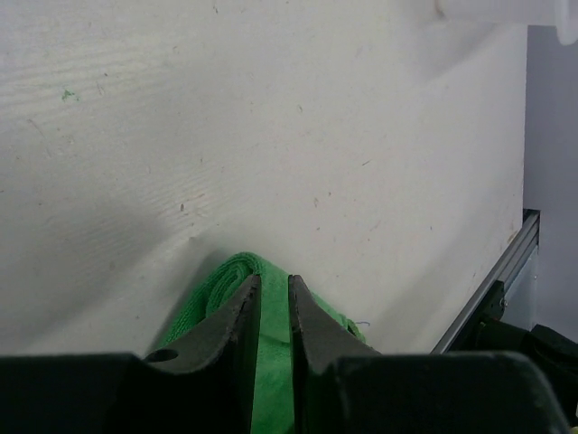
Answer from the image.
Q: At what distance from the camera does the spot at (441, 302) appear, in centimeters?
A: About 43.4 centimeters.
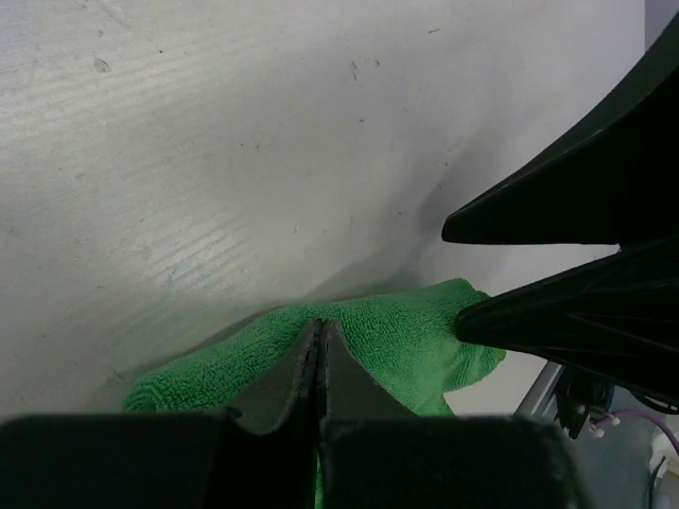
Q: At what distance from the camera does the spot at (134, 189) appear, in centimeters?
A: About 12.0 centimeters.
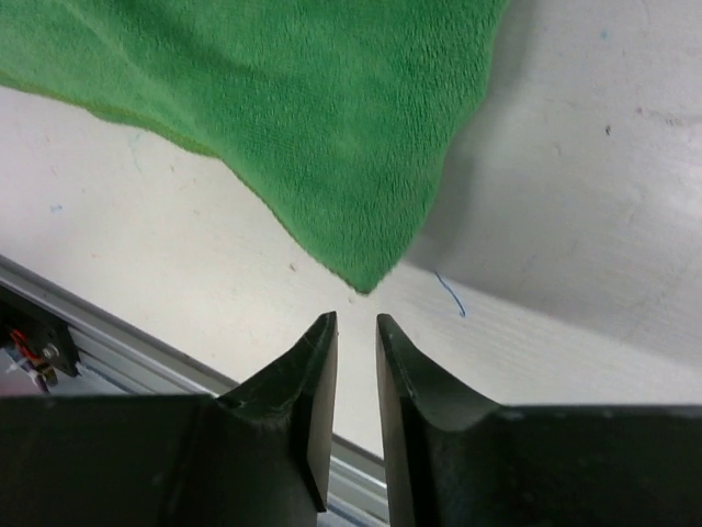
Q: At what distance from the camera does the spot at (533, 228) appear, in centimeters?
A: About 14.2 centimeters.
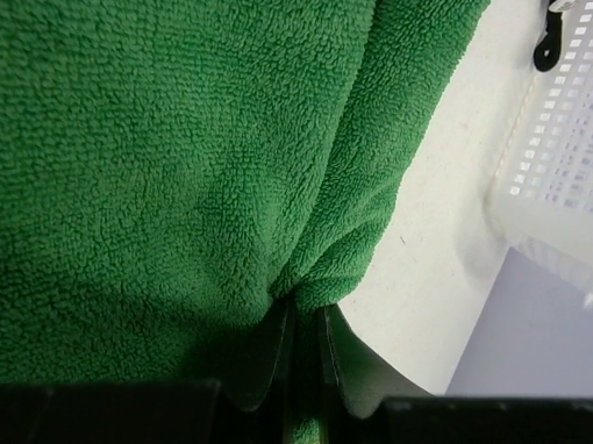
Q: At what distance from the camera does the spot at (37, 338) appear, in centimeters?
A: About 7.4 centimeters.
